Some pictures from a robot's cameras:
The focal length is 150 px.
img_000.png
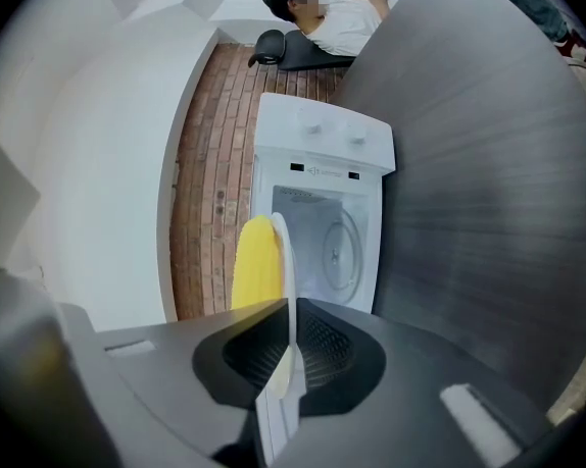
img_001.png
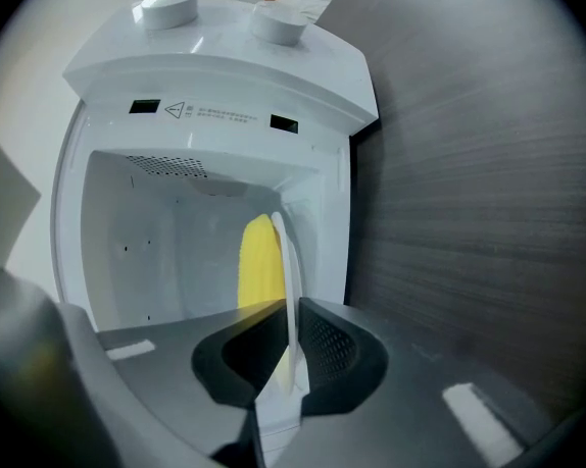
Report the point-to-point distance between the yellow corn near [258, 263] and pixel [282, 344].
About 6.3 cm.
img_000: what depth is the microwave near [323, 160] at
About 21.9 cm.
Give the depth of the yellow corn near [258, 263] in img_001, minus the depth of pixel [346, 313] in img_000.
3.8 cm.
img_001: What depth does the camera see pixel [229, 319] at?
About 7.1 cm.
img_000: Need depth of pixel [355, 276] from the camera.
About 28.9 cm.
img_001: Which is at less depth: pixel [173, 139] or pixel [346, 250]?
Pixel [173, 139].
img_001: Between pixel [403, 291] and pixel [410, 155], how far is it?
About 9.7 cm.
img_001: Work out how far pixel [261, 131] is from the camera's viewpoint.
About 9.2 cm.
